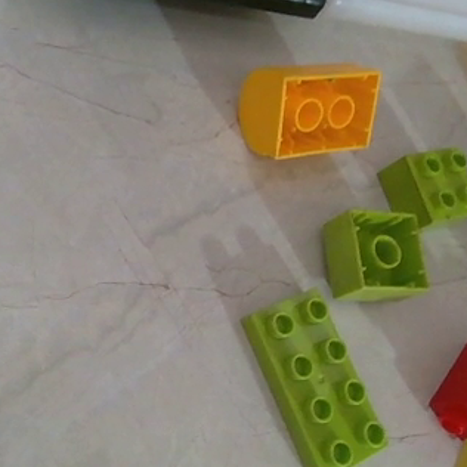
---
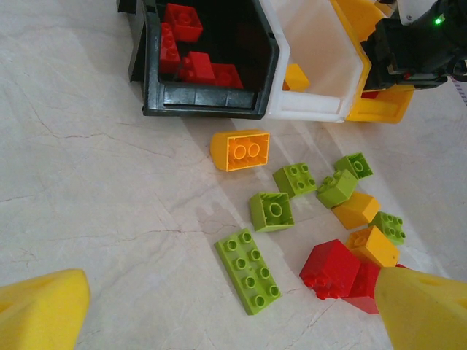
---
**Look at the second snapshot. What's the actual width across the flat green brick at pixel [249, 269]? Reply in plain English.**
Just about 3.2 cm.

